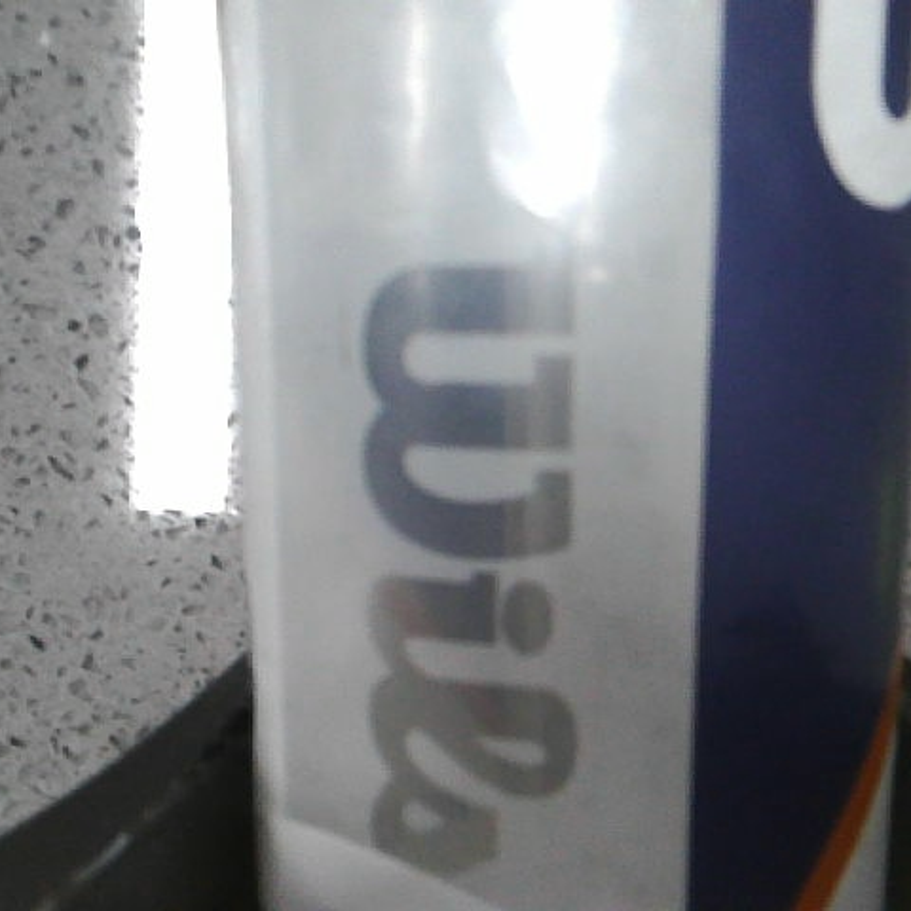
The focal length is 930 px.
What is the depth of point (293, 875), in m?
0.066
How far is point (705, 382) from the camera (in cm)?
6.2
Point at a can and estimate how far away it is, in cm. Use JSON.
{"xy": [581, 257], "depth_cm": 6.0}
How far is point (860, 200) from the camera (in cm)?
6.4
